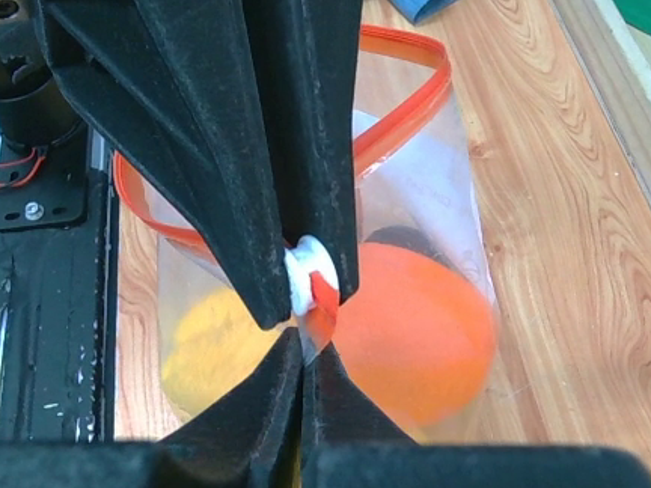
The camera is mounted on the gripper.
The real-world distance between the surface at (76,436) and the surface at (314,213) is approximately 32.0 cm.
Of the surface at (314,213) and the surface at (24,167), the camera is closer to the surface at (314,213).
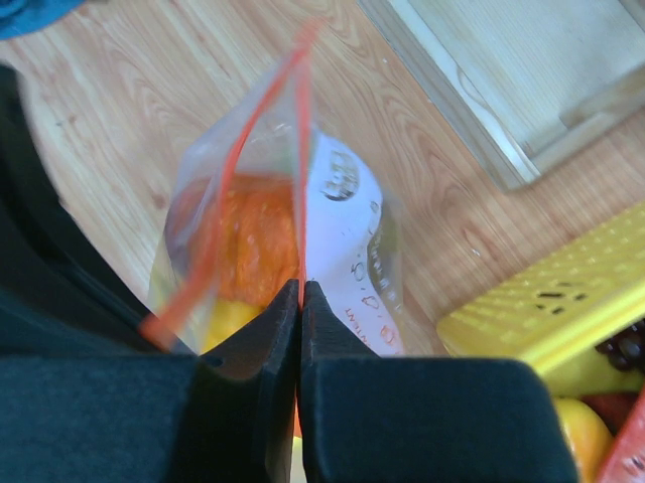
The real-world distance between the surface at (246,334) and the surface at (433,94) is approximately 37.5 cm.
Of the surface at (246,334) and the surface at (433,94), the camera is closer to the surface at (246,334).
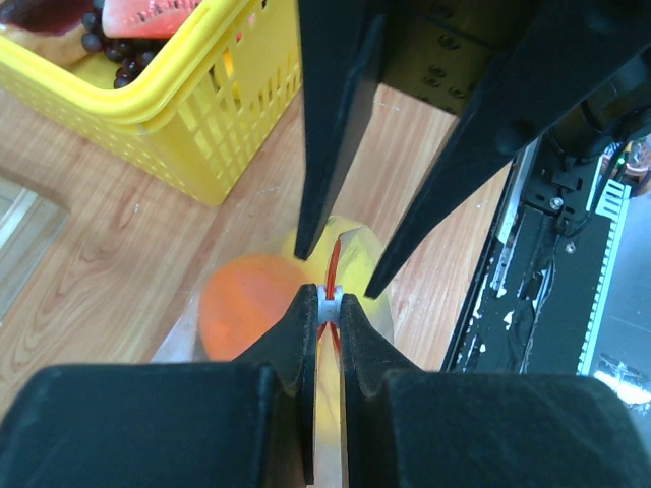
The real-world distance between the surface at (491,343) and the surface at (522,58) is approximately 36.7 cm.
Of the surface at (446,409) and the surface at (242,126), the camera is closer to the surface at (446,409).
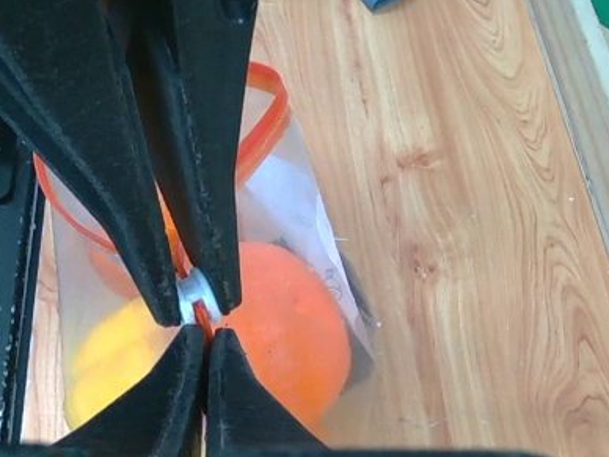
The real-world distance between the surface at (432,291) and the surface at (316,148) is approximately 14.1 cm.
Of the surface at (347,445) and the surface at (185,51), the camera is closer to the surface at (185,51).
